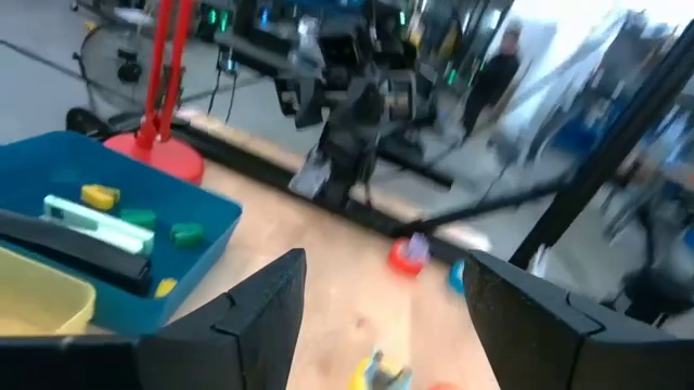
which one closer to camera, the spot at pixel (x=158, y=21) or the spot at pixel (x=272, y=133)? Reply in plain English.
The nearer to the camera, of the spot at pixel (x=158, y=21) and the spot at pixel (x=272, y=133), is the spot at pixel (x=158, y=21).
Between the spot at pixel (x=158, y=21) and the spot at pixel (x=82, y=312), how far is it? Round it. Reply in plain English.
Between the spot at pixel (x=82, y=312) and the spot at pixel (x=158, y=21), the distance is 38 cm.
What's the camera-distance offset of the spot at pixel (x=569, y=203) beyond the spot at pixel (x=82, y=312)? Round it. Reply in plain English.
The spot at pixel (x=569, y=203) is more remote from the camera than the spot at pixel (x=82, y=312) by 29 cm.
How far away from the viewer does the spot at pixel (x=329, y=52) sit? Round it. Reply in plain English.
The distance from the camera to the spot at pixel (x=329, y=52) comes out to 42 cm.
